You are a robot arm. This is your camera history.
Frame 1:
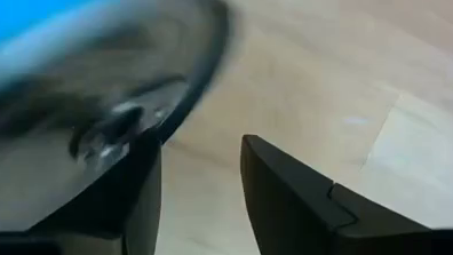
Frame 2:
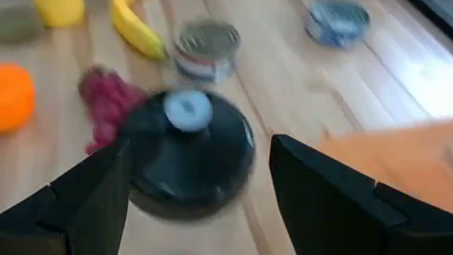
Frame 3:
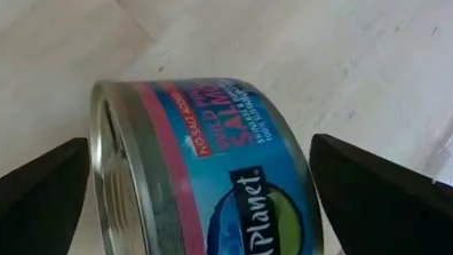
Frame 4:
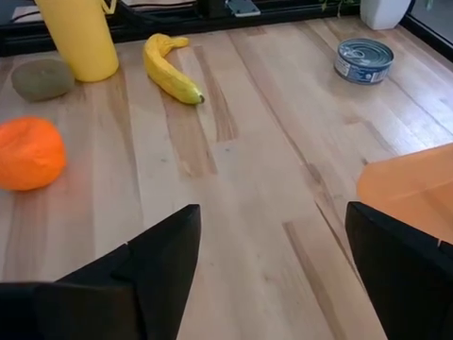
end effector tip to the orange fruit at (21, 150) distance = 29.0 centimeters
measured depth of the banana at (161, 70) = 42.4 centimeters
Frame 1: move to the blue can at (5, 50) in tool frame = left 5.9 centimeters, up 2.9 centimeters, forward 0.9 centimeters
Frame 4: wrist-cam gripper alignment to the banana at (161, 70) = left 13.5 centimeters, up 3.1 centimeters
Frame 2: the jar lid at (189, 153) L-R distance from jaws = left 0.4 centimeters
